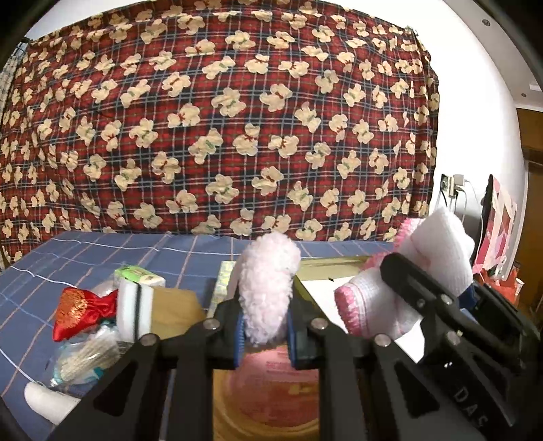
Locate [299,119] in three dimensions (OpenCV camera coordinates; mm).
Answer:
(82, -278, 453)

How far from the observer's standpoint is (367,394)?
0.052m

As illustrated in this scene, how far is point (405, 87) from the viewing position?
1.474 feet

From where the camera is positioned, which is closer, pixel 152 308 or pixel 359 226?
pixel 152 308

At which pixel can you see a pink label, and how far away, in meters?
(278, 387), 0.111 meters

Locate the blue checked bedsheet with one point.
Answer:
(85, 254)

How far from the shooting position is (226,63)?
37.2cm

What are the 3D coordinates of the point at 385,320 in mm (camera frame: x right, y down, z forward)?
(68, 50, 97)

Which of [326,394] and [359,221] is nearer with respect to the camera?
[326,394]

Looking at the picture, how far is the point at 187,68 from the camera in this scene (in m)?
0.357

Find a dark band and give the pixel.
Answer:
(137, 314)

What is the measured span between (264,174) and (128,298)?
0.409 m

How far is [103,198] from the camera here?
0.413 m

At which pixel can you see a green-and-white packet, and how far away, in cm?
(139, 275), 24.9 cm

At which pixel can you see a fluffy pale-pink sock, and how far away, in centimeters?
[268,288], 9.0 centimeters

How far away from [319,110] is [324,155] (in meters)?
0.125

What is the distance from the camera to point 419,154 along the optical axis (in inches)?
21.40

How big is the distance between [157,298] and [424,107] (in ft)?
2.942

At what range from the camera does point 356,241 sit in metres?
0.596

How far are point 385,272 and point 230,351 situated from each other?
0.092 meters

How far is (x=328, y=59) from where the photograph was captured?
1.277 ft

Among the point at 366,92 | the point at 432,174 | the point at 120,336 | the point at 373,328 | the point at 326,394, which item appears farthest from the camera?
the point at 432,174
